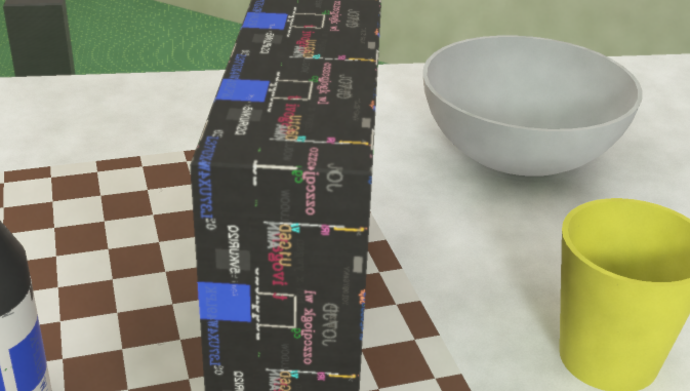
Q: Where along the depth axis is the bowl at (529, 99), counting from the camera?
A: approximately 0.716 meters
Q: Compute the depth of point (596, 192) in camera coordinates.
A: approximately 0.638 meters
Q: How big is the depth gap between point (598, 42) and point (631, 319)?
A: approximately 2.163 meters
